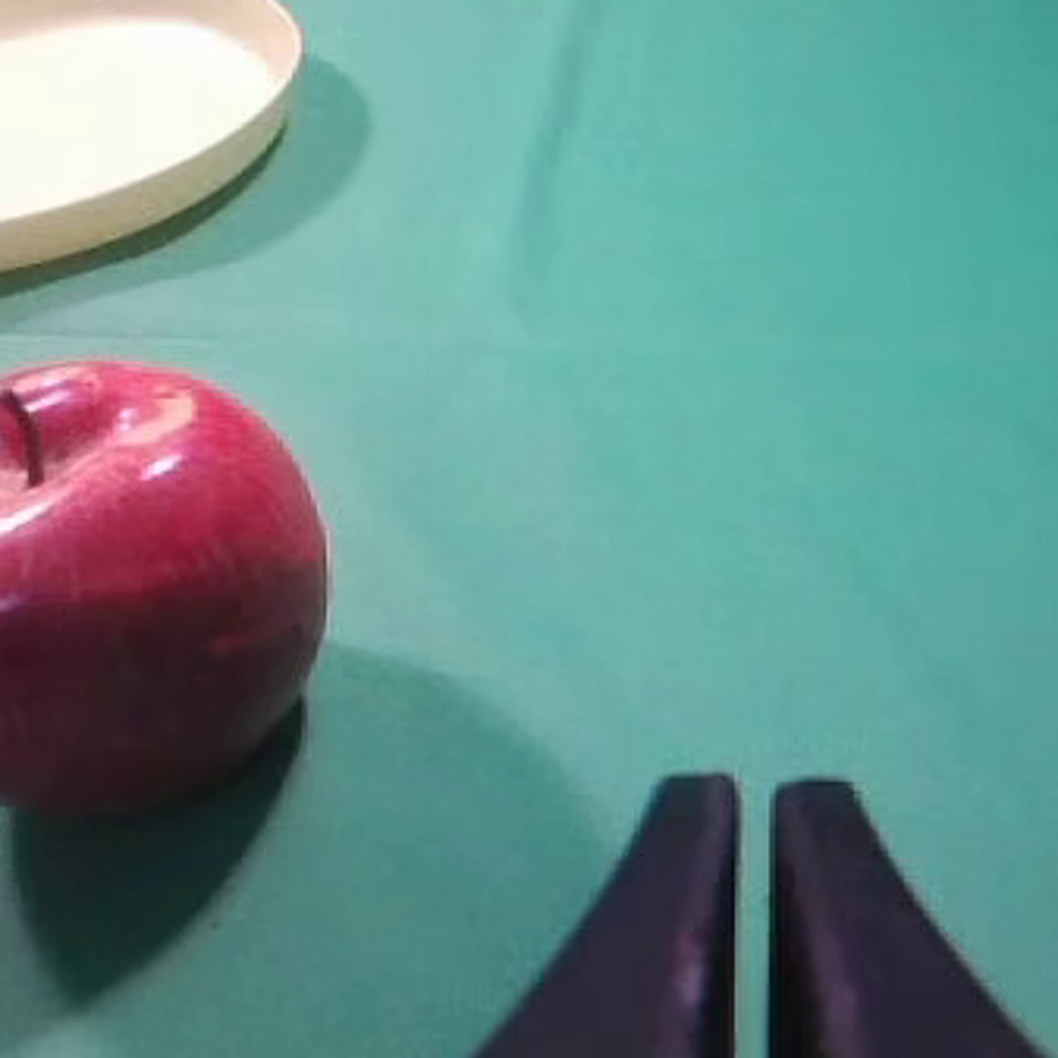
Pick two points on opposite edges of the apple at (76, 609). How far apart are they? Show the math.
True span ≈ 7.8 cm
Edge pixels: (76, 362), (76, 811)
Span in pixels = 811 − 362 = 449 px
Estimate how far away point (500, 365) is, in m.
0.393
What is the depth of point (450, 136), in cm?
49.1
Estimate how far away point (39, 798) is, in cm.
25.7
